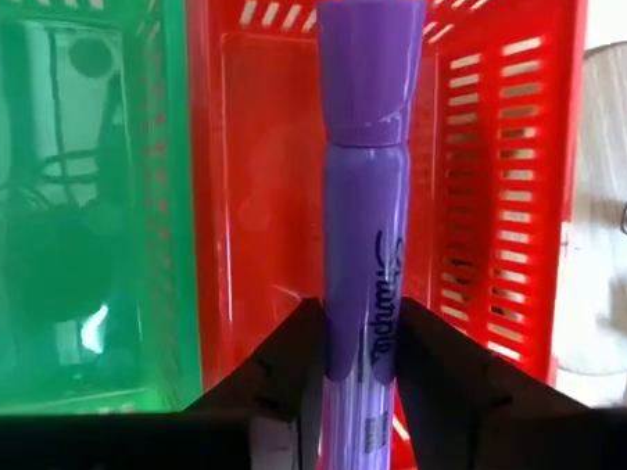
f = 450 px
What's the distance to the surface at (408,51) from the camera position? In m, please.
It's 0.080 m away.
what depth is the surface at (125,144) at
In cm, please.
Estimated at 14.4 cm.
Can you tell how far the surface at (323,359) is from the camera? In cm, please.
I'd estimate 8.9 cm.
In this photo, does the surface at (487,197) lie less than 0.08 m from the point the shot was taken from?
no
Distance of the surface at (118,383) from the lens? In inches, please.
The depth is 6.0 in.
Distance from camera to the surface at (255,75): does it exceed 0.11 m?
yes
